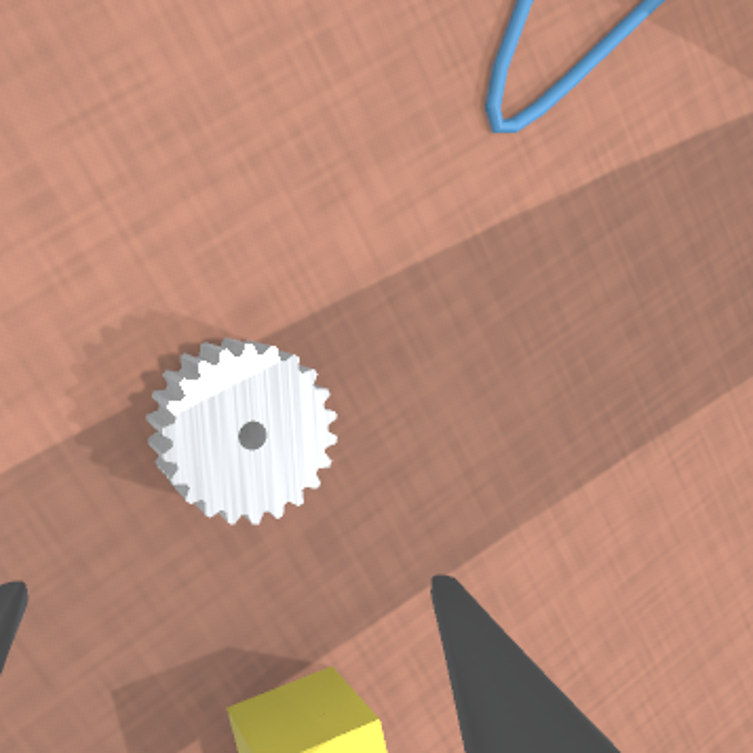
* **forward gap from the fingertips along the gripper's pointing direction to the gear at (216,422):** 5.1 cm
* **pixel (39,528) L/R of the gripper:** left
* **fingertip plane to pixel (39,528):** 4.8 cm
